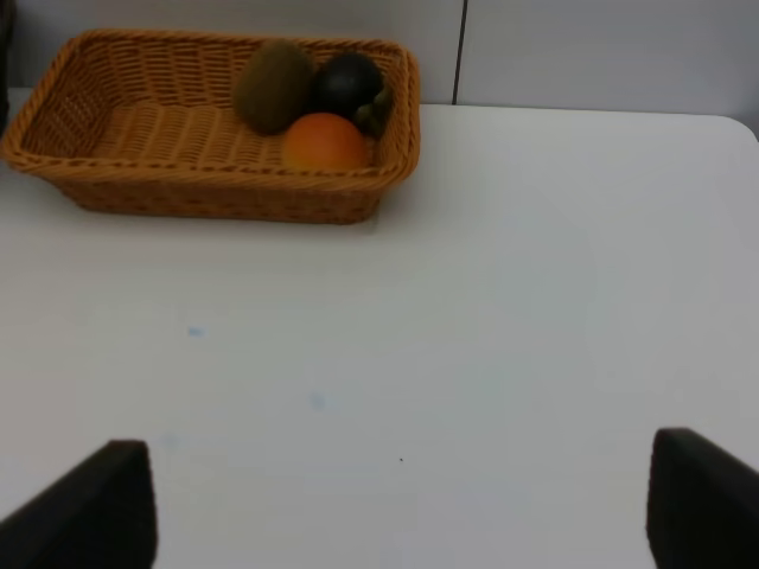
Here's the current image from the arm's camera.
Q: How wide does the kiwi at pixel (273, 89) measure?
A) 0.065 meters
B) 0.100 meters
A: A) 0.065 meters
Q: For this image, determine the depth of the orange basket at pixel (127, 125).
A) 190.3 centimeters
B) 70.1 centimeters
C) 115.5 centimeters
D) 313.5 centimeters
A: B) 70.1 centimeters
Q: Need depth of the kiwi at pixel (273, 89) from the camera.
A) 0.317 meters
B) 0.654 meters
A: B) 0.654 meters
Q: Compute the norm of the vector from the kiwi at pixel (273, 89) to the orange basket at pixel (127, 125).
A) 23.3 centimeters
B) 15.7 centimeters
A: B) 15.7 centimeters
